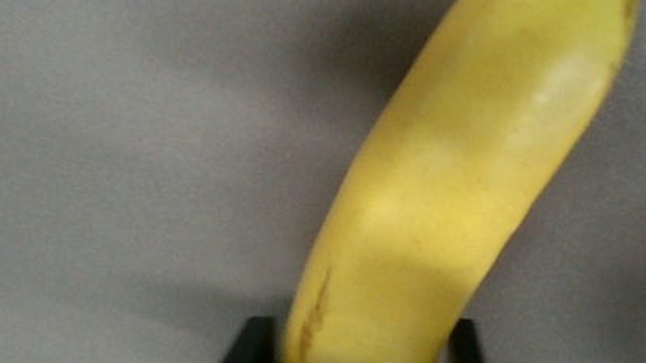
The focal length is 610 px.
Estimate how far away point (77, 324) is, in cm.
16.9
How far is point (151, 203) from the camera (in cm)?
15.8
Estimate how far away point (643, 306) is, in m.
0.168
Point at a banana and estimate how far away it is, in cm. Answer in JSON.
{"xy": [519, 66], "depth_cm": 11.1}
